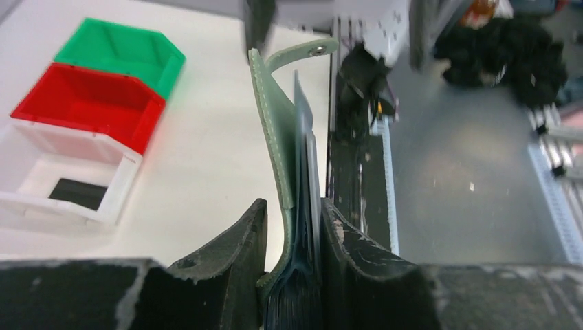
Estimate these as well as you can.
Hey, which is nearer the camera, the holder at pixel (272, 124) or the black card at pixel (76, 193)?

holder

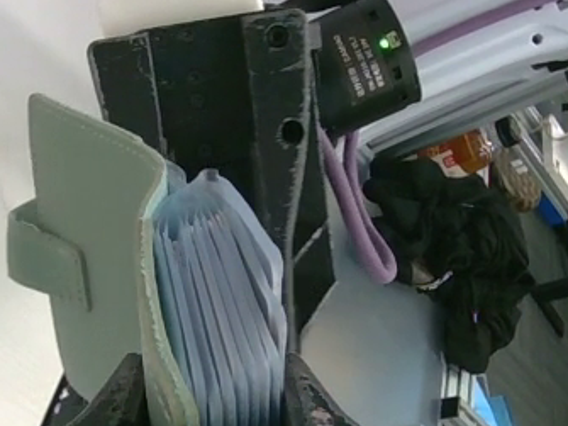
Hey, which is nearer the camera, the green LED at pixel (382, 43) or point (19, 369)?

green LED at pixel (382, 43)

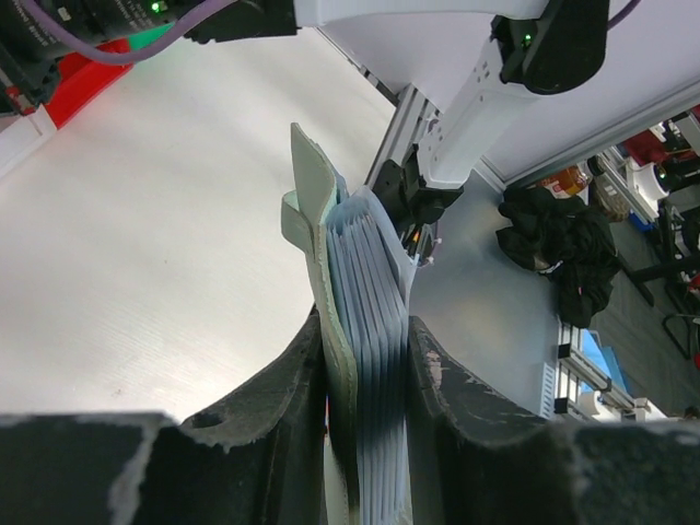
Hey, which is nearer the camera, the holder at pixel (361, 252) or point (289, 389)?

point (289, 389)

